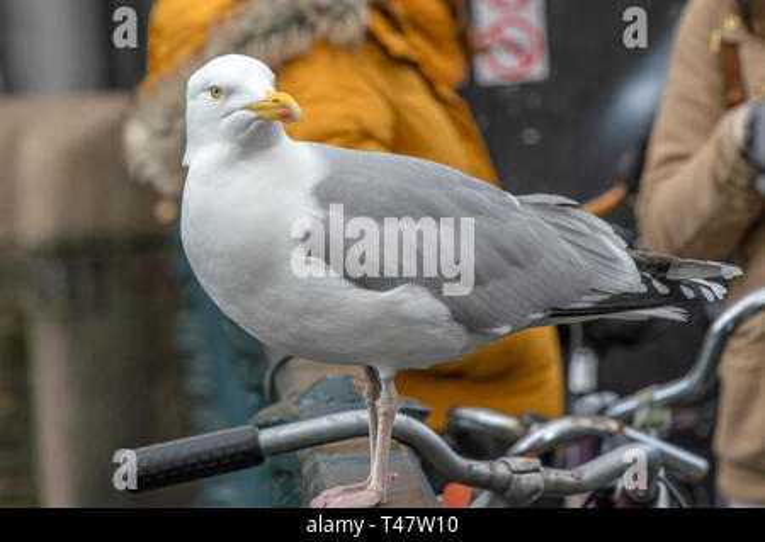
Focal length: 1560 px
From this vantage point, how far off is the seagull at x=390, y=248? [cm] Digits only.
125.6
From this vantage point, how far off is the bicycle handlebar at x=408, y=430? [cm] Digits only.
155.4
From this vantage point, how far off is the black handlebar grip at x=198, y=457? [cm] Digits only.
144.2
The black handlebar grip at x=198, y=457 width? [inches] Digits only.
1.5
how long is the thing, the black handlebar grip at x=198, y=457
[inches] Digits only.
4.6
